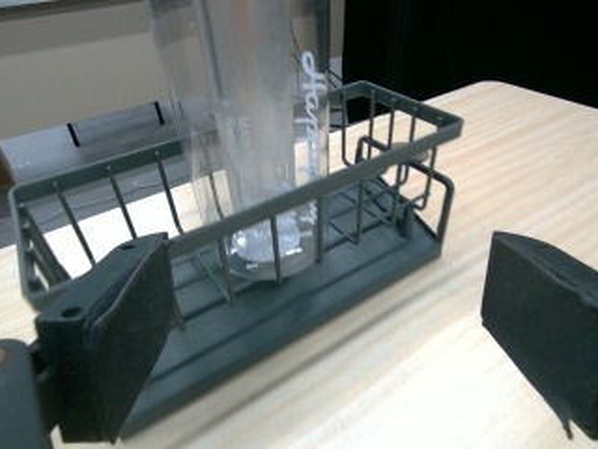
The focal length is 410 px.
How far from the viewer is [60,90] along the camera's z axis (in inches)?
49.84

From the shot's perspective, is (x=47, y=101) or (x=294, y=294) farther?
(x=47, y=101)

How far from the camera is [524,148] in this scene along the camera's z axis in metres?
0.433

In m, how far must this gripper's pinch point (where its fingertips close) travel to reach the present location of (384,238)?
0.179

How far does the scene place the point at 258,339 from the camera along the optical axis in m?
0.229

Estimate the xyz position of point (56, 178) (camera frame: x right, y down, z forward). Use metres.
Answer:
(-0.125, -0.024, 0.207)

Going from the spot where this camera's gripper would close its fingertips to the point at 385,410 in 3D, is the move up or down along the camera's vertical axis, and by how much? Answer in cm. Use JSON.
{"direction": "down", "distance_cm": 9.0}

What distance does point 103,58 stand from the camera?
126.9 cm

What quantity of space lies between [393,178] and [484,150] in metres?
0.119

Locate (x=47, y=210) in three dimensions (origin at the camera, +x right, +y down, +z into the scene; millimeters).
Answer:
(-938, -52, 1492)

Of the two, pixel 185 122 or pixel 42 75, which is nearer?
pixel 185 122

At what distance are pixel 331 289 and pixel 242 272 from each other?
0.068 meters

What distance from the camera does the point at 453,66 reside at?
120.5cm

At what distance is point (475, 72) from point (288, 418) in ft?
3.910

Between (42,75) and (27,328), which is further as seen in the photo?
(42,75)

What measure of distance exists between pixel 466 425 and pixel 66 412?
0.195m

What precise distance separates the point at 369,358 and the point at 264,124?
5.83 inches

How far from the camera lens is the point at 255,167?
171 millimetres

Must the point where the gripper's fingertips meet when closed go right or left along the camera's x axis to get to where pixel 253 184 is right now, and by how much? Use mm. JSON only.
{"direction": "left", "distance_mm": 29}

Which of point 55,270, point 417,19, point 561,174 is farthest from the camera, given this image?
point 417,19

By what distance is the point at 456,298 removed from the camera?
0.268 meters

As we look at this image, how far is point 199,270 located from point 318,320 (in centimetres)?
7.9

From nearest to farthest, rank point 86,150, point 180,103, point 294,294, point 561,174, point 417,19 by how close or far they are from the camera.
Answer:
point 180,103
point 294,294
point 561,174
point 417,19
point 86,150

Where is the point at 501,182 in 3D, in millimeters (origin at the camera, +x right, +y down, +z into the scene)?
(192, -40, 382)

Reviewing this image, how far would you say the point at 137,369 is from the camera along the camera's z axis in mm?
78

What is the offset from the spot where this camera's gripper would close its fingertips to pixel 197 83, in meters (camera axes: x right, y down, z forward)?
(-0.048, -0.060, 0.040)

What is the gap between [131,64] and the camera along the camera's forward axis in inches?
51.77
